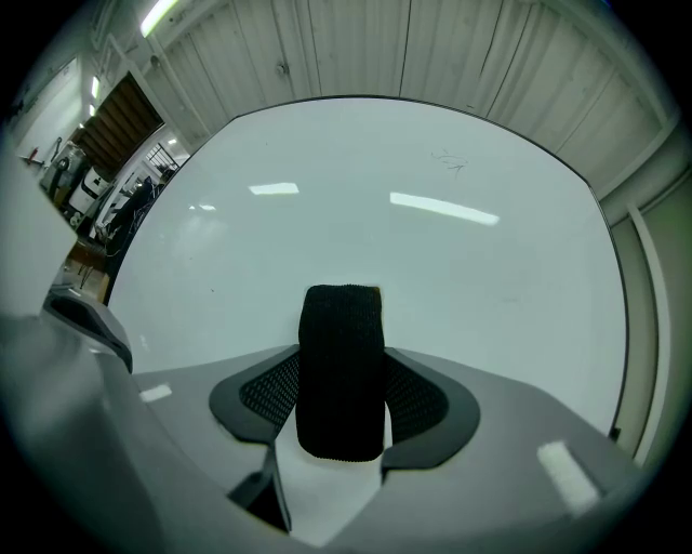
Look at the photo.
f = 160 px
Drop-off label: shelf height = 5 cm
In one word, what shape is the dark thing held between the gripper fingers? Rectangular
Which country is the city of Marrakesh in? Marrakesh is in Morocco.
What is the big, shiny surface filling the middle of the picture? A whiteboard
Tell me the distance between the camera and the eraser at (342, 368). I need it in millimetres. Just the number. 88
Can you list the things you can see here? I can see a dark fuzzy block held between two gripper fingers, a glossy white board, a pale ribbed wall and some cluttered equipment at the left.
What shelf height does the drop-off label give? The label gives a shelf height of 5 cm.
